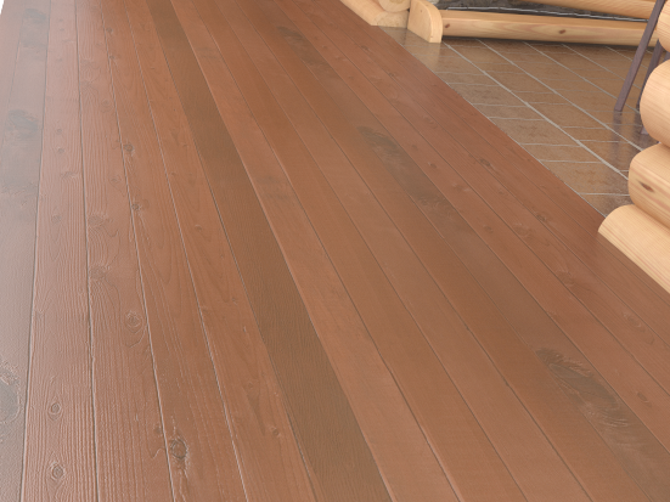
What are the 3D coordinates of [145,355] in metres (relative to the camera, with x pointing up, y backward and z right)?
(-0.34, -3.54, -0.62)

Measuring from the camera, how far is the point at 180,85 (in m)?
6.63

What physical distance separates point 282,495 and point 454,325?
1286mm

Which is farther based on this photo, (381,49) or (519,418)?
(381,49)

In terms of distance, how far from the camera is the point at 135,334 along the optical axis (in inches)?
144

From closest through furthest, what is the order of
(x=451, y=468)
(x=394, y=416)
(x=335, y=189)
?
(x=451, y=468), (x=394, y=416), (x=335, y=189)

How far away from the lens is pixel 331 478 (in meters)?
3.05

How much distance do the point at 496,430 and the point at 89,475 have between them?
4.10 ft

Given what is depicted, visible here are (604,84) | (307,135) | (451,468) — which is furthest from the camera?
(604,84)

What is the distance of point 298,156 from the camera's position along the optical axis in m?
5.63

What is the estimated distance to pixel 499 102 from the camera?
7.19 metres

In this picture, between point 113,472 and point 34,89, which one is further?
point 34,89

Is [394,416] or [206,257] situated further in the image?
[206,257]

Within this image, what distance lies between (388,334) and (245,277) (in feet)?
2.13

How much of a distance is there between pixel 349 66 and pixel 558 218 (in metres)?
2.85

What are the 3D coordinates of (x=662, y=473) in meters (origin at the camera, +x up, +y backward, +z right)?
(-0.67, -3.27, 0.98)

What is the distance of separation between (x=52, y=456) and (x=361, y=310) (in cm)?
142

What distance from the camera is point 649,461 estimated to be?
3325 mm

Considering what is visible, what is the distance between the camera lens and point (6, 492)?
9.24ft

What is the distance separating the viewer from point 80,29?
25.2 feet

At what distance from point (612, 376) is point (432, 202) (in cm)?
166

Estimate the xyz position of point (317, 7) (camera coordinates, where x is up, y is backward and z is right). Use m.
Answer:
(2.18, -9.57, -0.15)

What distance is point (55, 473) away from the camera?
292 centimetres
